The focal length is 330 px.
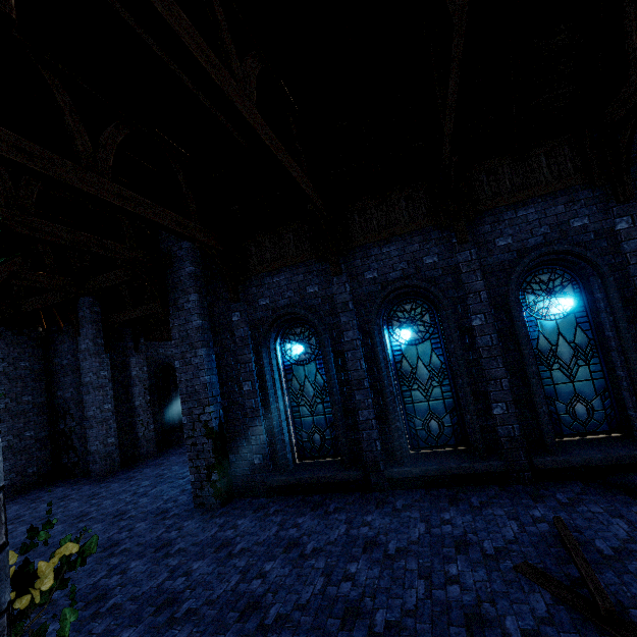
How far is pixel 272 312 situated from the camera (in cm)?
887

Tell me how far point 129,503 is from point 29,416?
8.59 m

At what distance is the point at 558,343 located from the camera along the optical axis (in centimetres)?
710

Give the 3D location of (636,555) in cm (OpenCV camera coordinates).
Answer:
(424, 318, 432)

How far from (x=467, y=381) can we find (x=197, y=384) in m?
6.79

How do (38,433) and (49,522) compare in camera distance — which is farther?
(38,433)

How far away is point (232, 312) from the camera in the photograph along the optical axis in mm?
9177

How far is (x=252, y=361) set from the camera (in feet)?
29.2

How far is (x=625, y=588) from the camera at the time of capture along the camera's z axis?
3.86m

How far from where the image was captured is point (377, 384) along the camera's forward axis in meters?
7.87

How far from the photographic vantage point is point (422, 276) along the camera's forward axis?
7.70 metres

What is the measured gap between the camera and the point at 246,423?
8915 millimetres

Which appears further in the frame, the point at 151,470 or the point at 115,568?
the point at 151,470

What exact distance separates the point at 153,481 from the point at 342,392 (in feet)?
28.6

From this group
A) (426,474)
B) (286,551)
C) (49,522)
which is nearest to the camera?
(49,522)

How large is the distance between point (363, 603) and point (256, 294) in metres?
6.91

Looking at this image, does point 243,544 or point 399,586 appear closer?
point 399,586

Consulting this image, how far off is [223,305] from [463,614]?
8071mm

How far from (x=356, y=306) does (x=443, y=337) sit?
2.24 m

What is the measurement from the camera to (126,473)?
13.9 metres

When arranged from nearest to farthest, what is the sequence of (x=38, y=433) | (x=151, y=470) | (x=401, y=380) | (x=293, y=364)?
(x=401, y=380), (x=293, y=364), (x=151, y=470), (x=38, y=433)

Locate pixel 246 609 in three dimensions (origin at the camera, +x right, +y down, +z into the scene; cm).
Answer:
(-103, 418, 466)

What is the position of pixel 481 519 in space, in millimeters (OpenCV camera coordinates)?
(2921, 3603, 5809)
